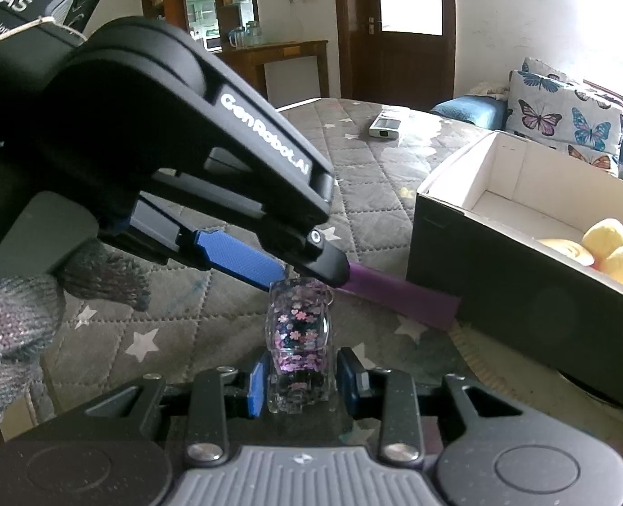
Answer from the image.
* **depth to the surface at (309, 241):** 12 cm.
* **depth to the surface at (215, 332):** 18 cm.
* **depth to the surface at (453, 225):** 15 cm.
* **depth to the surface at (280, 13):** 218 cm.
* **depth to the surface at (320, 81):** 233 cm.
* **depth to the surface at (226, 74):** 7 cm.
